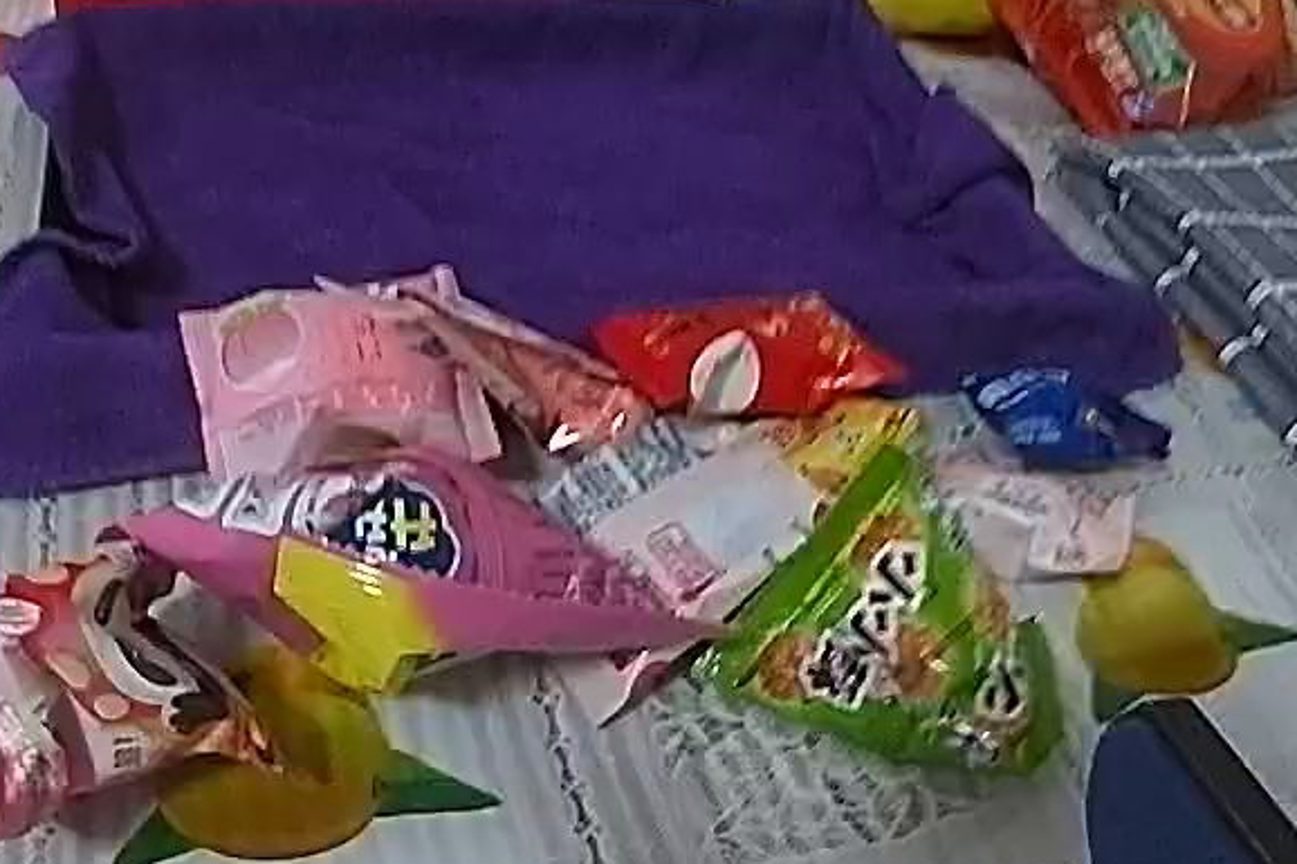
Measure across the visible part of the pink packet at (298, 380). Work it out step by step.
True size ≈ 6.9 cm
Edges: (193, 388), (462, 368)
Size in the image = √((462 - 193)² + (388 - 368)²) = 270 px
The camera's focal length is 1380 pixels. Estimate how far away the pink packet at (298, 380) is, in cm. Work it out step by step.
Distance = focal length · true size / size in the image = 1380 · 6.9 / 270 = 35.3 cm
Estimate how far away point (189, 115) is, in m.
0.499
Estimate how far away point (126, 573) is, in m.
0.283
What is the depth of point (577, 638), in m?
0.294
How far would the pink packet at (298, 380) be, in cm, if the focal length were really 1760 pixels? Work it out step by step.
Distance = focal length · true size / size in the image = 1760 · 6.9 / 270 = 45.0 cm
